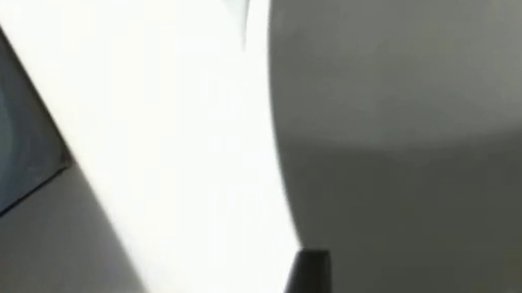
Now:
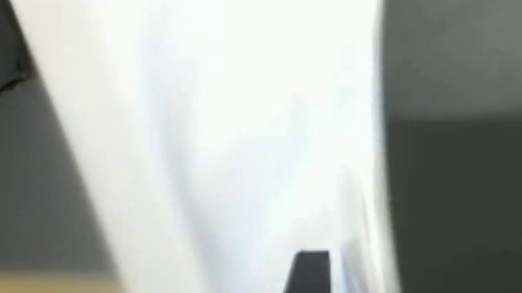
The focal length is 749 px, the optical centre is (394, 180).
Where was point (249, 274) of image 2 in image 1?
[232, 279]
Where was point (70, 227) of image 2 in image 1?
[110, 263]
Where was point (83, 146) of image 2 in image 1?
[111, 207]
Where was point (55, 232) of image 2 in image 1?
[100, 269]
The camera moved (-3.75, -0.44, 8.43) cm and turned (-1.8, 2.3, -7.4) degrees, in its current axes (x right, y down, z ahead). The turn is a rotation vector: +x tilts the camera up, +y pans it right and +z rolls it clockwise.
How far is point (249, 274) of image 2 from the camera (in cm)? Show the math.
In image 1: (232, 279)
Lens distortion: small
Without the rotation = (232, 279) rotated by (1.8, -2.3, 7.4) degrees = (191, 232)
Disparity in x = 191 - 249 = -58 px
Pixels from centre = 191 - 394 = -203 px
Depth = (focal length × move right - pixels from centre × move ahead) / disparity = (749 × (-3.75) - (-203) × 8.43) / (-58) = (-2808.75 - (-1711.29)) / (-58) = -1097.46 / (-58) = 18.9 cm
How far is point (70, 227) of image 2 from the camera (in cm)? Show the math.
In image 1: (110, 263)
Lens distortion: small
Without the rotation = (110, 263) rotated by (1.8, -2.3, 7.4) degrees = (69, 201)
Disparity in y = 201 - 227 = -26 px
Pixels from centre = 201 - 180 = 21 px
Depth = (focal length × move down - pixels from centre × move ahead) / disparity = (749 × (-0.44) - 21 × 8.43) / (-26) = (-329.56 - 177.03) / (-26) = -506.59 / (-26) = 19.5 cm
